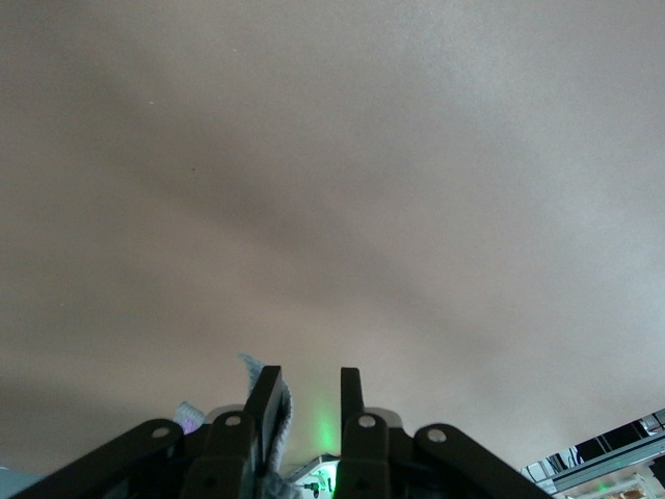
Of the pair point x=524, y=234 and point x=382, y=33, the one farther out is point x=524, y=234.
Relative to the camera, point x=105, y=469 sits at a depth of 95 mm.
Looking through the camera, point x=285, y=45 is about 284 mm away.
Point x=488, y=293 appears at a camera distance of 543 mm.
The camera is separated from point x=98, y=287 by 407 mm.
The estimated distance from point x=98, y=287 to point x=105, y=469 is 364 mm.
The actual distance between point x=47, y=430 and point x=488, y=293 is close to 654 mm.
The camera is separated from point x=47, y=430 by 574 mm.
